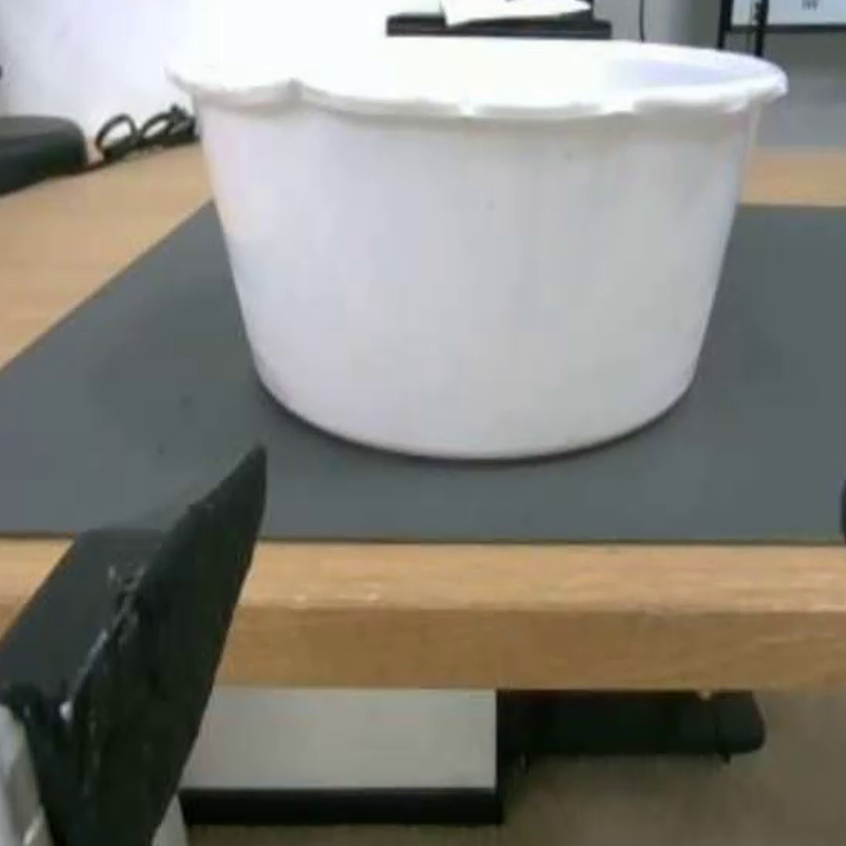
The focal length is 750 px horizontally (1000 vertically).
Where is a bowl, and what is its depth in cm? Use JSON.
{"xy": [479, 248], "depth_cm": 23.0}
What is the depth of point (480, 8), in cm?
66.3
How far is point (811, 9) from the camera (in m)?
2.663
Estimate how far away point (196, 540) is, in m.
0.103
